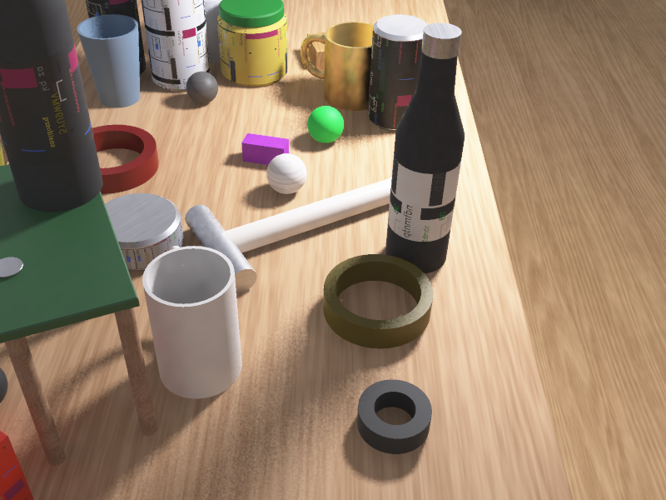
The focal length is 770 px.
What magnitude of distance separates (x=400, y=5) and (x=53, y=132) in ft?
2.739

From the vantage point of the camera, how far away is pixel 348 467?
56.7 cm

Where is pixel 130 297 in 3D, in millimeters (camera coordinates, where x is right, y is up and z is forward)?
(-127, -30, 481)

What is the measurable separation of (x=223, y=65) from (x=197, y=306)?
1.768 feet

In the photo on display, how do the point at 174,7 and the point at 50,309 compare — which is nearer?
the point at 50,309

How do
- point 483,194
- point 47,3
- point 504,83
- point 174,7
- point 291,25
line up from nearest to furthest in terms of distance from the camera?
point 47,3
point 483,194
point 174,7
point 291,25
point 504,83

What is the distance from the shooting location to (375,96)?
911mm

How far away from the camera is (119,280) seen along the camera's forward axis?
0.494m

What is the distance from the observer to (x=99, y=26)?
94.3 centimetres

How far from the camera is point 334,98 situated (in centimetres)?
96.7

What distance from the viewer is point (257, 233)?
0.740 meters

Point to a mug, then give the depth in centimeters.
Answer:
[344,63], 92.9 centimeters

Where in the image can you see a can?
[145, 227]

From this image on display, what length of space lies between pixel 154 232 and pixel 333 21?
590 millimetres

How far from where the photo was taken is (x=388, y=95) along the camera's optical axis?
899 mm

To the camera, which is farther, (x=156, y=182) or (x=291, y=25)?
(x=291, y=25)

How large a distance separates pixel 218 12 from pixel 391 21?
260 millimetres

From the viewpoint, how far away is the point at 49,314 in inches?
18.45

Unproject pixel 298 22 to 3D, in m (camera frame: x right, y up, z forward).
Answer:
(-0.053, 0.346, 1.168)

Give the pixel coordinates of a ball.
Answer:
(286, 173)
